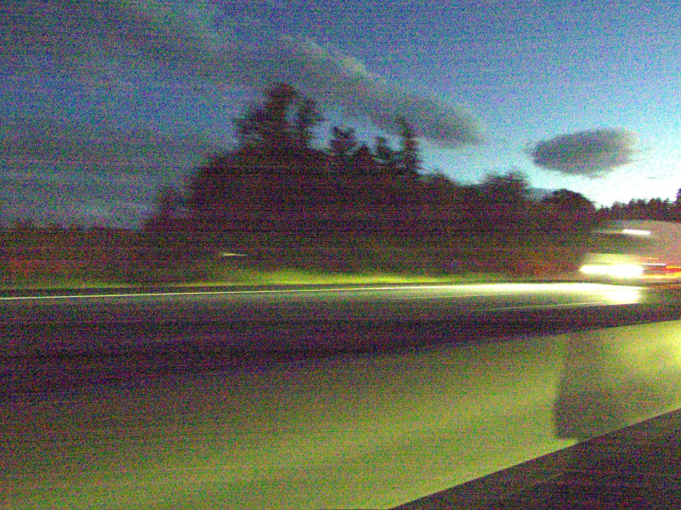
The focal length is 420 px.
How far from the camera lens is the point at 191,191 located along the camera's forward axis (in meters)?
45.3

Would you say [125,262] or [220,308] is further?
[125,262]

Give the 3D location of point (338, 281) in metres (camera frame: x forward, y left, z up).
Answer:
(23.21, 0.09, -1.40)

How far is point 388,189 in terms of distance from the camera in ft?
175

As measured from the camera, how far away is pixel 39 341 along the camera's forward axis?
7468 millimetres

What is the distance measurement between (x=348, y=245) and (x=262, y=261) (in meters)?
7.79

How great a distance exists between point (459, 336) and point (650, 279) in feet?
91.8

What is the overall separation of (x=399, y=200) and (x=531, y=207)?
25001mm

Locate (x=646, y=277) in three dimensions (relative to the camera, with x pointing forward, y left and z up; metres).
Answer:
(25.81, -19.65, -1.39)

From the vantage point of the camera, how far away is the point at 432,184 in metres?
55.5

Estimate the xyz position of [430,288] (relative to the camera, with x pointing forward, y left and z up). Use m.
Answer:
(20.14, -4.40, -1.55)

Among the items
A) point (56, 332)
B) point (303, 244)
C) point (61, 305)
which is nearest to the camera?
point (56, 332)

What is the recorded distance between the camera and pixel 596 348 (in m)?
3.73

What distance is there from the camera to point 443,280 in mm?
26613

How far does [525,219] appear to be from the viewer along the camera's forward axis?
6335 centimetres

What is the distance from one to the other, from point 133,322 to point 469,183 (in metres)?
56.9

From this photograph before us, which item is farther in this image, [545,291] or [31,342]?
[545,291]

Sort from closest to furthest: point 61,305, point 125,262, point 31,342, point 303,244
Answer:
point 31,342
point 61,305
point 125,262
point 303,244

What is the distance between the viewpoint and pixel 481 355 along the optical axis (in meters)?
3.06

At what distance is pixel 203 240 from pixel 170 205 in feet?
67.7

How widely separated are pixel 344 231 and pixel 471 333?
32535mm

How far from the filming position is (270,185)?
46142mm

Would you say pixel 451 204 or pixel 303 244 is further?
pixel 451 204
